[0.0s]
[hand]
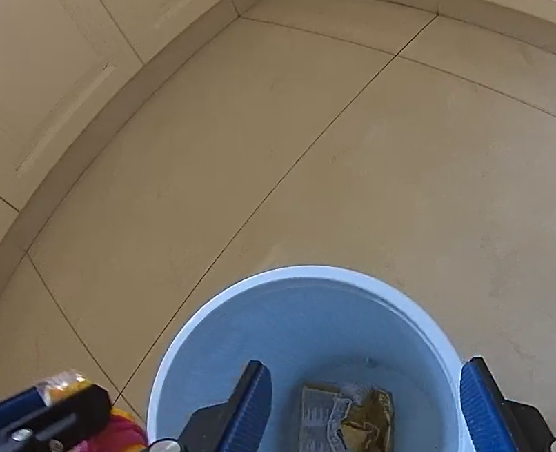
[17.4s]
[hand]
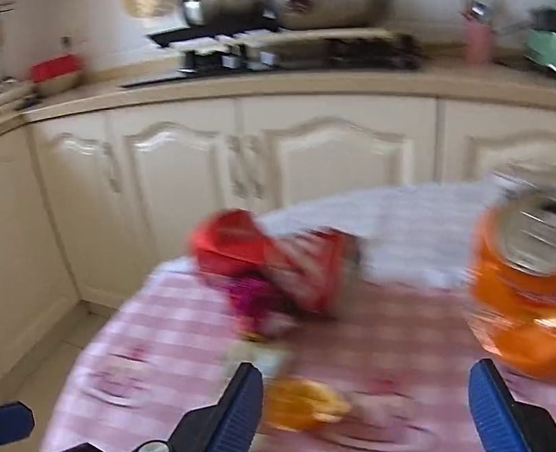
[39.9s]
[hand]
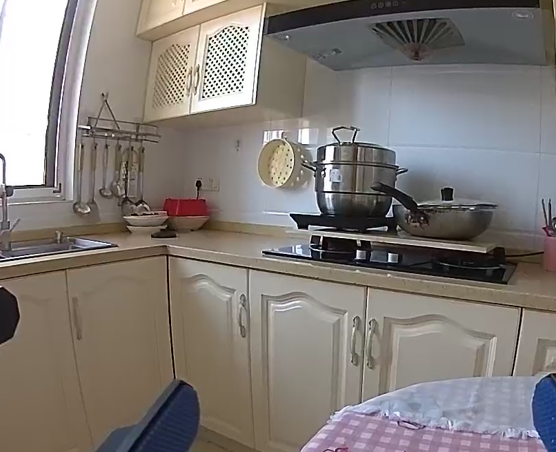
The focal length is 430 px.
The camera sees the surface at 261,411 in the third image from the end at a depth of 10.9 cm.
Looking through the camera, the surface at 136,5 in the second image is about 147.2 cm away.
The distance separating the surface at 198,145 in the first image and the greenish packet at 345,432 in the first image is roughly 60.3 cm.
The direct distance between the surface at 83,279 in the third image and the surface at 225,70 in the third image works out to 102.7 cm.
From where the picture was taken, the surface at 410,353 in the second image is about 23.4 cm away.
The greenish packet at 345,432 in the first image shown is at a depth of 43.1 cm.
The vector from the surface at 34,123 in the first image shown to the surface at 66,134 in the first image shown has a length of 8.5 cm.
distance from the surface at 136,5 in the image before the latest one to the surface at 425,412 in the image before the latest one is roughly 173.7 cm
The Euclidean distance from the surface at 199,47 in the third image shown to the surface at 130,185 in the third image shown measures 74.8 cm.
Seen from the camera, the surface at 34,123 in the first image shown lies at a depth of 78.6 cm.
